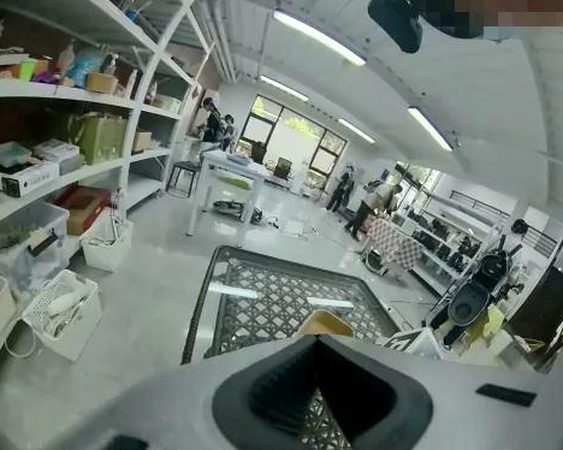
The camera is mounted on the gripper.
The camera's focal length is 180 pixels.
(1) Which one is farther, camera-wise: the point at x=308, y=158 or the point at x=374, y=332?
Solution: the point at x=308, y=158
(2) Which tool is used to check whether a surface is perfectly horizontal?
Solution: A spirit level
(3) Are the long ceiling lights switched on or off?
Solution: The long ceiling lights are switched on.
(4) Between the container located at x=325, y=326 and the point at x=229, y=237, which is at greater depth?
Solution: the point at x=229, y=237
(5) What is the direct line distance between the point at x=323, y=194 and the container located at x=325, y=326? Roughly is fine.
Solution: about 5.3 m
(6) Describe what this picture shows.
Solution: A wide-angle view from a gripper shows a bright workshop-like room with a black lattice-topped table in front, cluttered shelves on both sides, and several people near the tables and windows in the background.
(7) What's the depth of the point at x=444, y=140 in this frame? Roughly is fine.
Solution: about 2.1 m
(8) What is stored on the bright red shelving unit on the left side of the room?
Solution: The shelving unit on the left is white, not red, and it holds boxes, bottles and other items.
